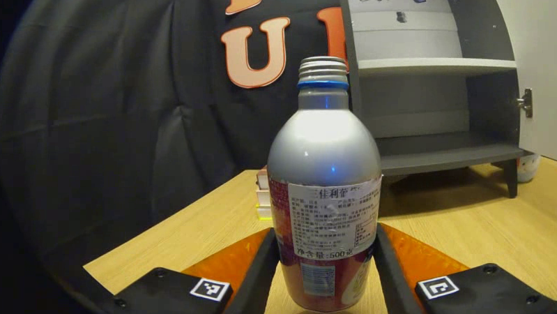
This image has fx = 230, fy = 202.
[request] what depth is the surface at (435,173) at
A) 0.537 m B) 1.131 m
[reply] A) 0.537 m
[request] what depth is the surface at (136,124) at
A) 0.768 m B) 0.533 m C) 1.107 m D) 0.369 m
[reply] A) 0.768 m
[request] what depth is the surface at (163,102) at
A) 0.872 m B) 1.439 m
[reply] A) 0.872 m
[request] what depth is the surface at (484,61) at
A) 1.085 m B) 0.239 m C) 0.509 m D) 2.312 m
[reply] B) 0.239 m
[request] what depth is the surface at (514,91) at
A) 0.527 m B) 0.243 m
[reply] B) 0.243 m
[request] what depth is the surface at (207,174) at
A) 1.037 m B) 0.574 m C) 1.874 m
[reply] A) 1.037 m
